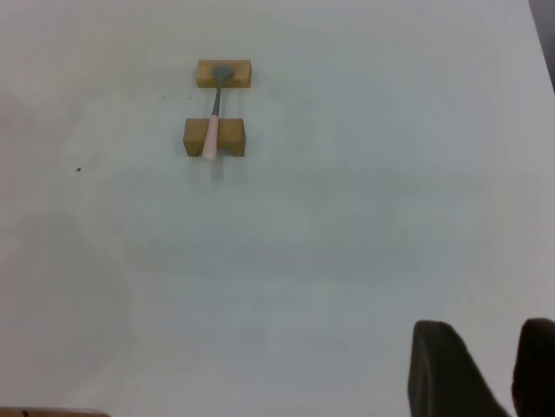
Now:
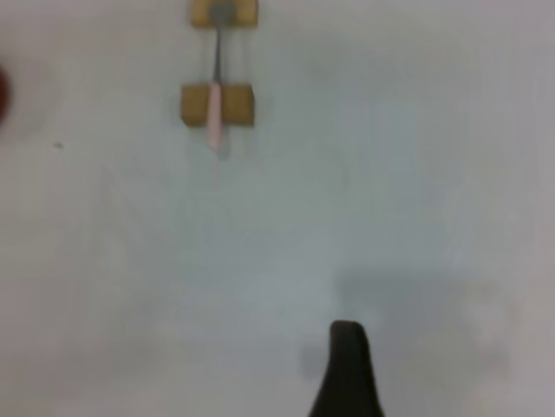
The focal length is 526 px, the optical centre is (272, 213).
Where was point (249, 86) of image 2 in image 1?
[241, 120]
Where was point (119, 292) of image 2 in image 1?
[115, 285]
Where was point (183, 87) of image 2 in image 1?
[187, 120]
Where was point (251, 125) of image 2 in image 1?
[242, 156]
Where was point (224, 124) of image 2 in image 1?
[219, 154]
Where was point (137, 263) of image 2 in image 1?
[135, 261]
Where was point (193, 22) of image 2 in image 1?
[199, 80]
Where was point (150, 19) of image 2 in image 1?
[164, 83]
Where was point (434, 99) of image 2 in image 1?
[394, 138]
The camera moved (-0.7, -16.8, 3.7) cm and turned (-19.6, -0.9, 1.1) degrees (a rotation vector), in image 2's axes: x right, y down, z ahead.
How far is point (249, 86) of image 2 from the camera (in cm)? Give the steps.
Match in image 1: (241, 120)
Lens distortion: small
With the camera's turn undone = (241, 120) rotated by (19.6, 0.9, -1.1) degrees = (242, -85)
Parallax in y = -85 - 86 = -171 px
Pixels from centre = -85 - 213 = -298 px
Depth = (focal length * move down - pixels from centre * move ahead) / parallax = (526 * (-16.8) - (-298) * 3.7) / (-171) = (-8836.8 - (-1102.6)) / (-171) = -7734.2 / (-171) = 45.2 cm
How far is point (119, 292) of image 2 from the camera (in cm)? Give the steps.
Match in image 1: (115, 285)
Lens distortion: small
With the camera's turn undone = (115, 285) rotated by (19.6, 0.9, -1.1) degrees = (122, 106)
Parallax in y = 106 - 292 = -186 px
Pixels from centre = 106 - 213 = -107 px
Depth = (focal length * move down - pixels from centre * move ahead) / parallax = (526 * (-16.8) - (-107) * 3.7) / (-186) = (-8836.8 - (-395.9)) / (-186) = -8440.9 / (-186) = 45.4 cm
